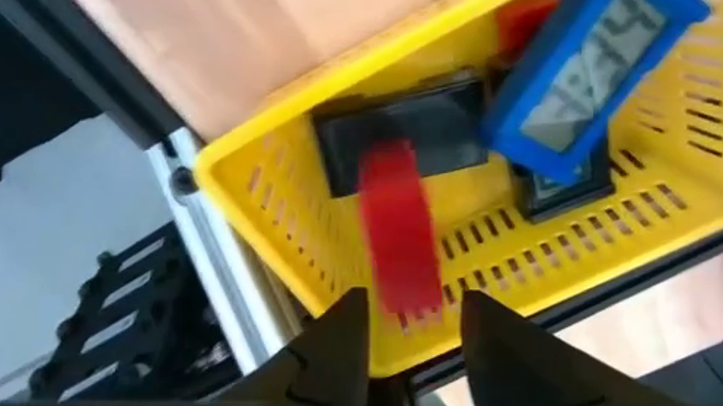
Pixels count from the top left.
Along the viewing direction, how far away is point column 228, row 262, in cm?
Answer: Roughly 16.8cm
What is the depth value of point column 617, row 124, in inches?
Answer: Roughly 7.7in
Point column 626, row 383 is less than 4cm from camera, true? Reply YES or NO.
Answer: NO
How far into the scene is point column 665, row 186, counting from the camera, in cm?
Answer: Roughly 17.8cm
